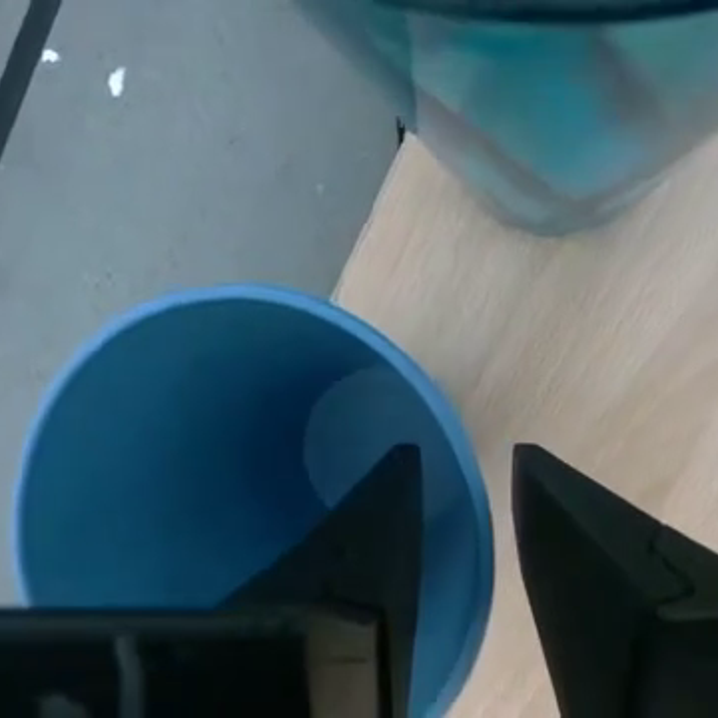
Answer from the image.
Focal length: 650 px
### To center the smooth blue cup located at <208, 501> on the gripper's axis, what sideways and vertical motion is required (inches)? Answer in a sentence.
Shift 2.3 inches left and 1.1 inches down.

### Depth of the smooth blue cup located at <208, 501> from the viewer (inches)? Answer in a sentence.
That's 6.0 inches.

